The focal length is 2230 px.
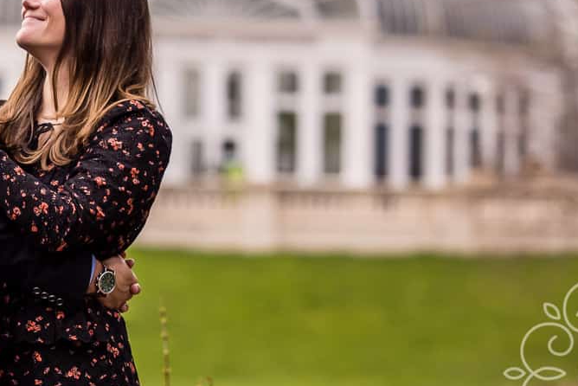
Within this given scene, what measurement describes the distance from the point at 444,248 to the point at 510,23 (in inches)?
791

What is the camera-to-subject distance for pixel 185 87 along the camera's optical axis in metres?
55.7

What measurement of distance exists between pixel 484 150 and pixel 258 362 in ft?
101

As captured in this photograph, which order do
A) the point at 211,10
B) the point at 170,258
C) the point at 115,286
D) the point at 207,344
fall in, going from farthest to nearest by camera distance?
1. the point at 211,10
2. the point at 170,258
3. the point at 207,344
4. the point at 115,286

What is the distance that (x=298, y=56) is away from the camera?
56.7 metres

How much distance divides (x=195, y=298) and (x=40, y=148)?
30.1 metres

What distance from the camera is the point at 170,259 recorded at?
1519 inches

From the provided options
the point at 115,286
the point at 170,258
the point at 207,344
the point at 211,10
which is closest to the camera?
the point at 115,286

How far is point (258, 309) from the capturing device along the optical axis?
34.7 meters

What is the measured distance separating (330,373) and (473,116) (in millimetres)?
32577

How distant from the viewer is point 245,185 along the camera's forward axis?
135ft

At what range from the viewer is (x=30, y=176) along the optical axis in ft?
15.5

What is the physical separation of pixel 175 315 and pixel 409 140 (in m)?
26.7

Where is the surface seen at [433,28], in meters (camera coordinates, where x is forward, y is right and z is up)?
(58.27, 3.75, 4.30)

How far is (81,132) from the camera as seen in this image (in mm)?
4890

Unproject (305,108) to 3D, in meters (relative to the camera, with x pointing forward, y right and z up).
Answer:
(57.07, 0.41, 2.16)

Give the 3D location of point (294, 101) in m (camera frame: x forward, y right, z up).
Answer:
(57.11, 0.15, 2.34)

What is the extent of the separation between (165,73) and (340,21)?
4976 mm

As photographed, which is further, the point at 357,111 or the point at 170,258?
the point at 357,111

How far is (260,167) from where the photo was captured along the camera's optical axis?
2264 inches

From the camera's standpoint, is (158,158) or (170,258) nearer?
(158,158)

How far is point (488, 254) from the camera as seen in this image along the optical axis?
40107mm

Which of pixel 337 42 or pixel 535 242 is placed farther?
pixel 337 42
